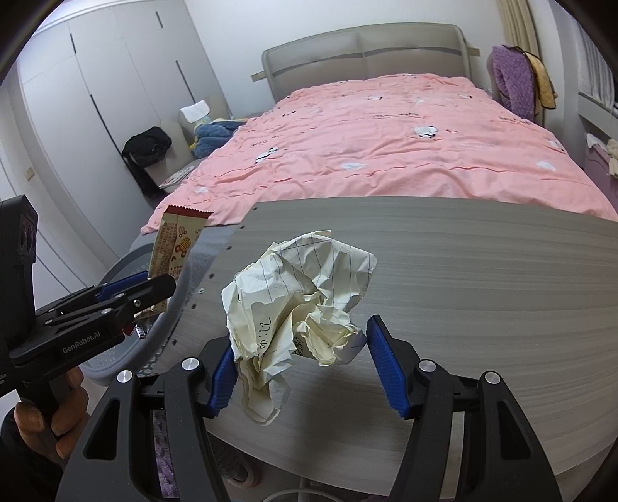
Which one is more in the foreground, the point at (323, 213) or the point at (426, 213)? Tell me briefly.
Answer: The point at (426, 213) is the nearer one.
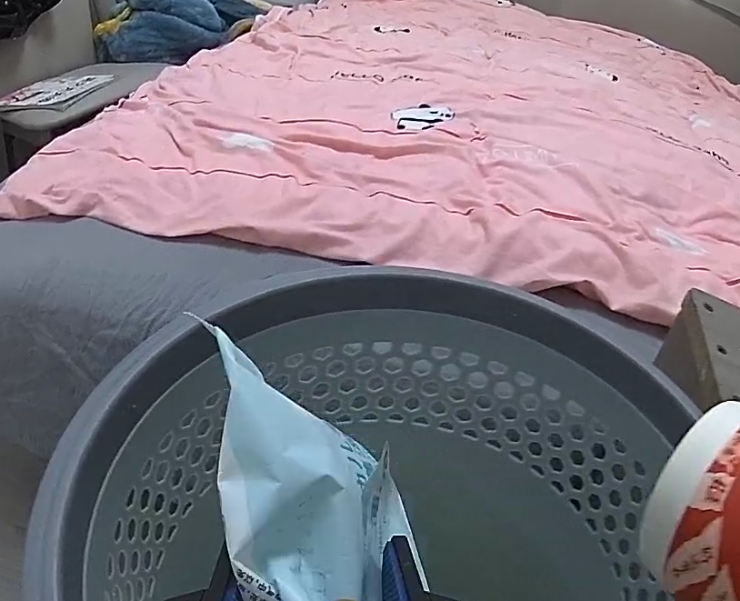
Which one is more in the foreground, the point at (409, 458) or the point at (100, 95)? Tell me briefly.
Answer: The point at (409, 458) is the nearer one.
